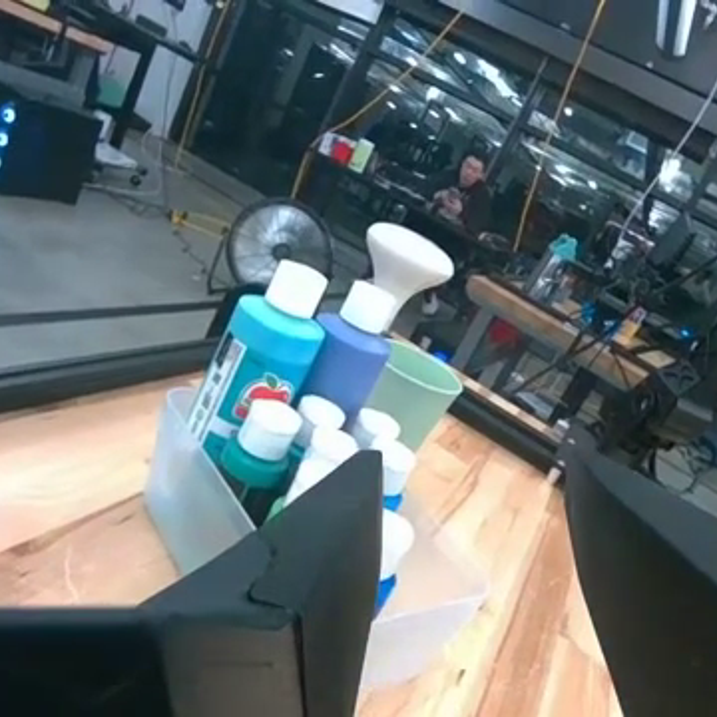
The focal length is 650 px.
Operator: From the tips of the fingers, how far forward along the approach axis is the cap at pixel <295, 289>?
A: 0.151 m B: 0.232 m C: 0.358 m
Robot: B
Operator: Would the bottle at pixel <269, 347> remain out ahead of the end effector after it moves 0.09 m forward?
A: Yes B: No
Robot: A
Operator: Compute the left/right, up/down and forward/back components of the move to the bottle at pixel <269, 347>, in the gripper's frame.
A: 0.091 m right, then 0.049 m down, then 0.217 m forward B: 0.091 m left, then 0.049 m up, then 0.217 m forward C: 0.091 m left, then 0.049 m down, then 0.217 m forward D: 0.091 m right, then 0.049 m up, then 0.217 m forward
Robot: C
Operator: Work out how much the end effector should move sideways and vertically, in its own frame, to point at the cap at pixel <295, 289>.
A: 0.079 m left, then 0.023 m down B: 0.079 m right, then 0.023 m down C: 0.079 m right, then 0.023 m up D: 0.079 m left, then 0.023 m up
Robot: A
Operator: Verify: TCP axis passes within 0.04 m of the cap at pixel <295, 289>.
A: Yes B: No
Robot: B
